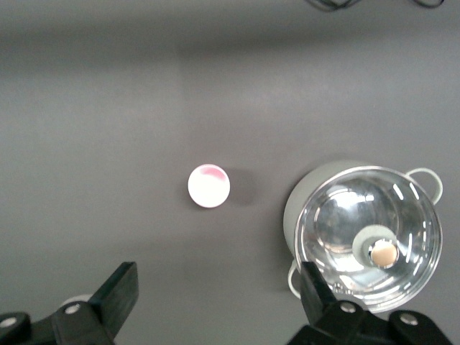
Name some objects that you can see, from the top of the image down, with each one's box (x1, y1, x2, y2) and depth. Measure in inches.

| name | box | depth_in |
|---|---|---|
| white pot | [283, 160, 443, 311] | 19.2 |
| glass pot lid | [295, 167, 441, 312] | 16.2 |

